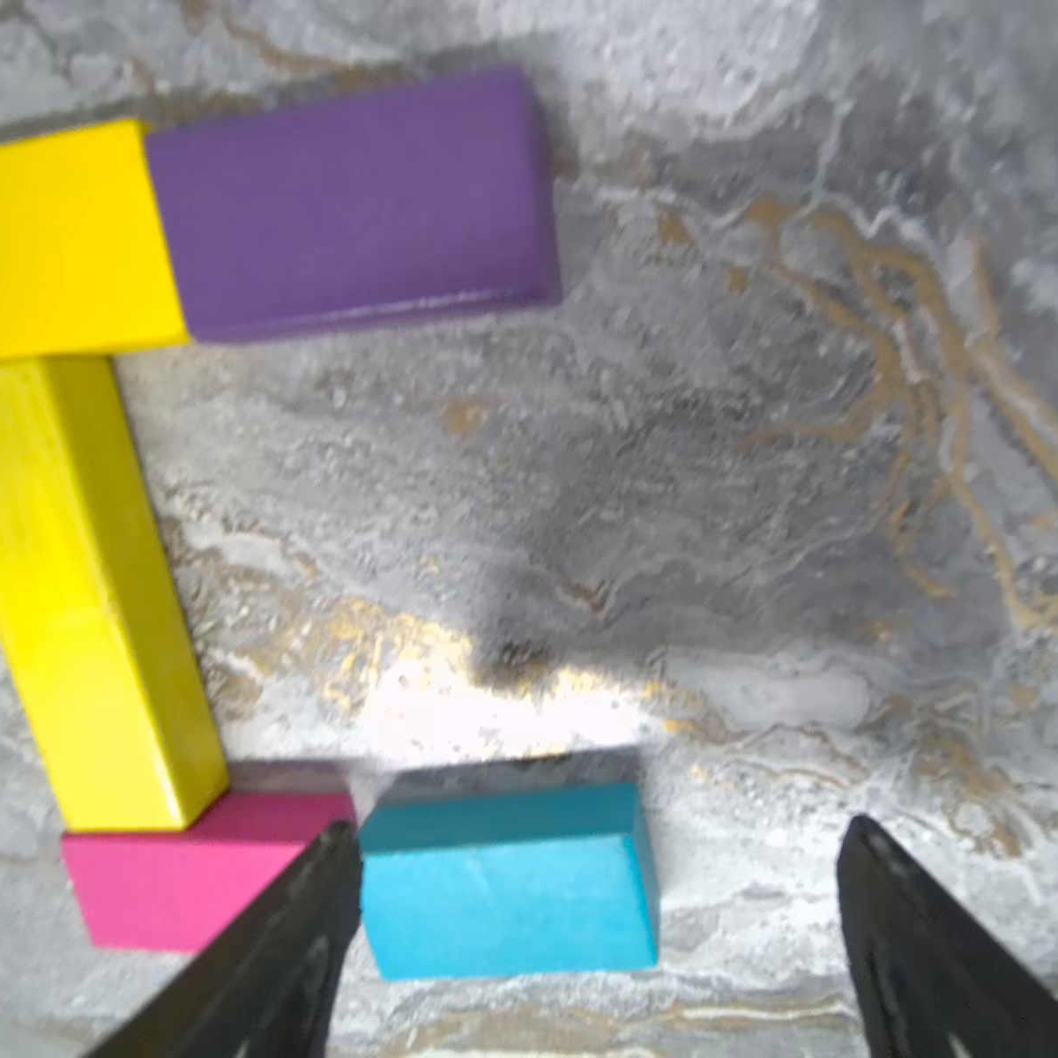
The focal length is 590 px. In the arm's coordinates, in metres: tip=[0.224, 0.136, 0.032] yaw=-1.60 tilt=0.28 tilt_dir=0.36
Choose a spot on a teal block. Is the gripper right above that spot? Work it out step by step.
Teal block: pixel (508, 889)
Spot straight below the gripper: (624, 750)
Error right in the image ≈ -0.020 m
Error up in the image ≈ -0.019 m
Image right, in the arm's axes = (cos(yaw), sin(yaw)) = (cos(-1.60), sin(-1.60)) = (-0.029, -1.000)
Image up, in the arm's axes = (-sin(yaw), cos(yaw)) = (1.000, -0.029)
Move = error right * image right + error up * image up = -0.020 * (-0.029, -1.000) + (-0.019) * (1.000, -0.029) = (-0.018, 0.021) m
Target = tip + move = (0.224, 0.136) + (-0.018, 0.021) = (0.206, 0.157) m
Length of the move = sqrt((-0.018)^2 + 0.021^2) = 0.028 m
Lined up (within 0.02 m)? 0.028 >= 0.02, so no
